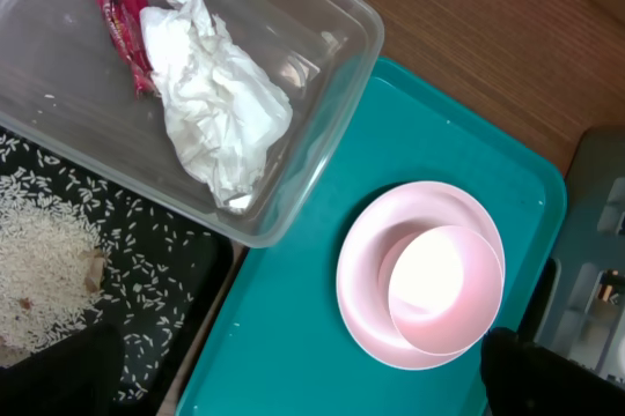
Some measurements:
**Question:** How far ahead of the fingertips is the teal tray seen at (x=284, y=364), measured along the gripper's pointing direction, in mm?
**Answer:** Still 186mm.

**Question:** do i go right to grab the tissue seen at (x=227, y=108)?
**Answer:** No.

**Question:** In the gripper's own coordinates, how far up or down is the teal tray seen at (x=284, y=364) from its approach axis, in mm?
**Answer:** Move the gripper 220mm down.

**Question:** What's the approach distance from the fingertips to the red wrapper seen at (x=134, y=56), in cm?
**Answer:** 22.9cm ahead.

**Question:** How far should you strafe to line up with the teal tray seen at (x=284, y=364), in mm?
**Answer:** My estimate is 20mm to the left.

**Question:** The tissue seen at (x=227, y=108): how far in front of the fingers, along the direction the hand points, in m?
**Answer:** Estimated 0.235m.

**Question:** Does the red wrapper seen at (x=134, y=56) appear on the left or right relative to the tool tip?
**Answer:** The answer is left.

